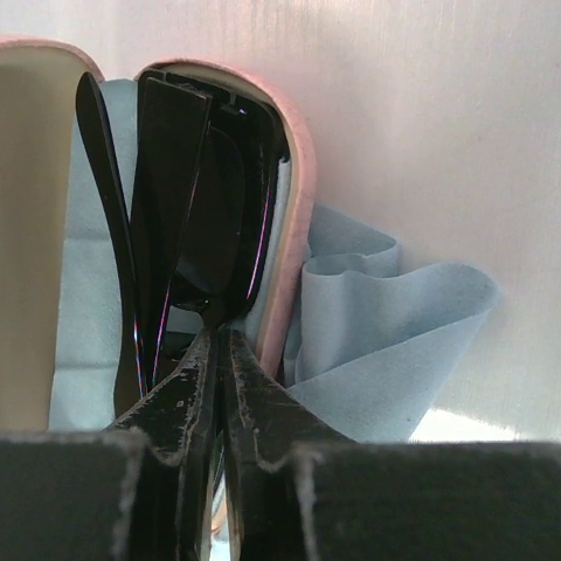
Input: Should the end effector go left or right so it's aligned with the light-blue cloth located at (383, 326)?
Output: Right
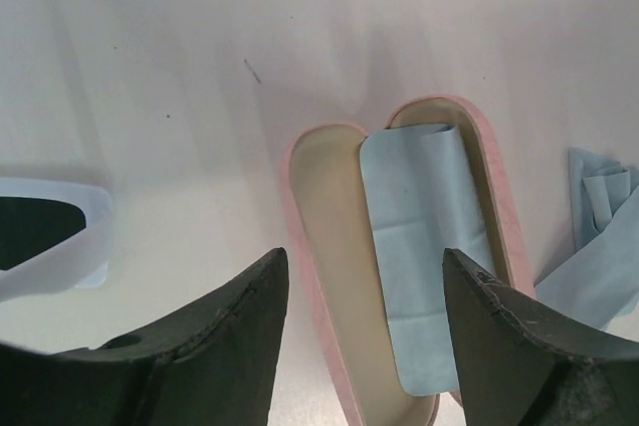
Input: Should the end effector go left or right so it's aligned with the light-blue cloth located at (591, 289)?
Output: Right
